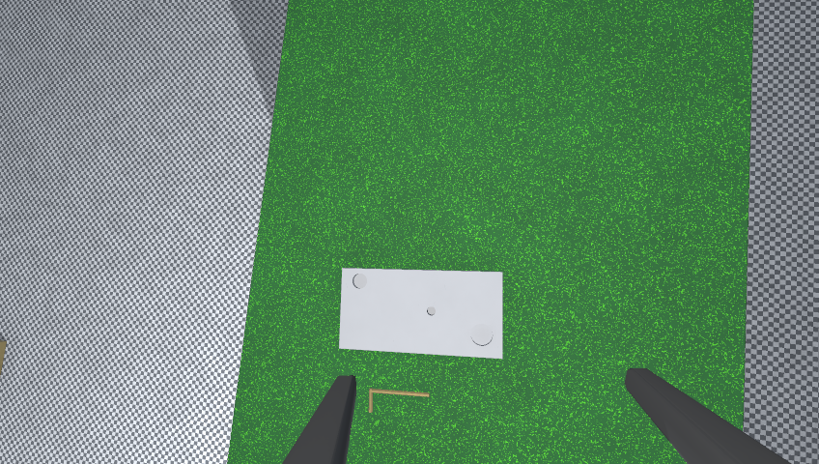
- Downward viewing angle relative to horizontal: 79 degrees
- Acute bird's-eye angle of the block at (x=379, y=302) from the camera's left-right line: 1 degree
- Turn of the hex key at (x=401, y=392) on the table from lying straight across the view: 1 degree
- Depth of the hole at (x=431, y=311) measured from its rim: 0.7 cm
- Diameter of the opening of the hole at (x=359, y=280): 1.8 cm
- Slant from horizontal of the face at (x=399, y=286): 0 degrees
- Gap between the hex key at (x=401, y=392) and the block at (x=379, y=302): 4.9 cm
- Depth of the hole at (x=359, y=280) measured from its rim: 0.5 cm
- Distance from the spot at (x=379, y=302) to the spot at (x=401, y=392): 11.2 cm
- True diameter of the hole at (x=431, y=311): 1.0 cm
